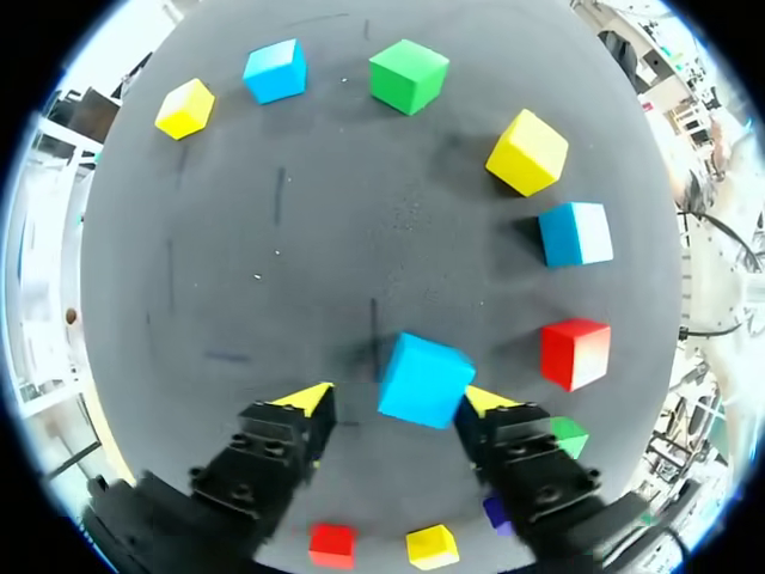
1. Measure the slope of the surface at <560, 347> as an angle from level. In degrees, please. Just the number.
90
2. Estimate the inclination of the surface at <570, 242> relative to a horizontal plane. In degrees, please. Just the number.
90
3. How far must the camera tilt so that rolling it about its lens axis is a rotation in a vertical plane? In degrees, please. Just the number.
89
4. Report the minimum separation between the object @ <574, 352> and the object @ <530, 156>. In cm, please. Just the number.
7
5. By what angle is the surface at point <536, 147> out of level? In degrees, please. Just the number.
3
